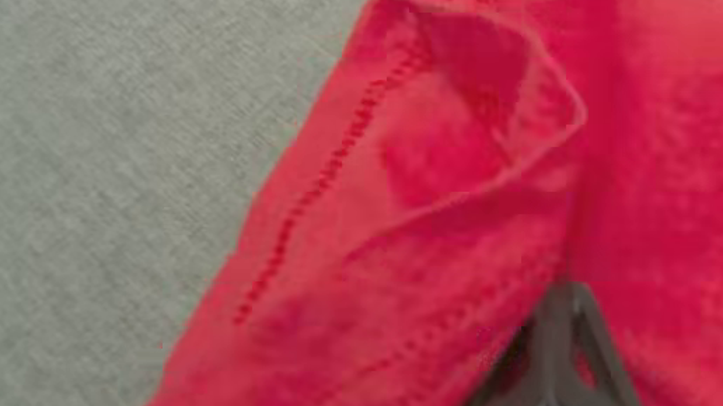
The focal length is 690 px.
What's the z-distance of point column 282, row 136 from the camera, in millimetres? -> Along the camera's viewing axis, point column 282, row 136 is 167 mm out.
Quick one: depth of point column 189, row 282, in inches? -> From the lens, point column 189, row 282 is about 6.1 in away.
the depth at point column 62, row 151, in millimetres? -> The distance from the camera to point column 62, row 151 is 182 mm.
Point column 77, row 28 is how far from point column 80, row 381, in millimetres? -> The estimated distance from point column 77, row 28 to point column 80, row 381 is 97 mm.
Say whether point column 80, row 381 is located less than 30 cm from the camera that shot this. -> Yes.
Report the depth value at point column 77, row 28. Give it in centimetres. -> In this image, the depth of point column 77, row 28 is roughly 20.2 cm.
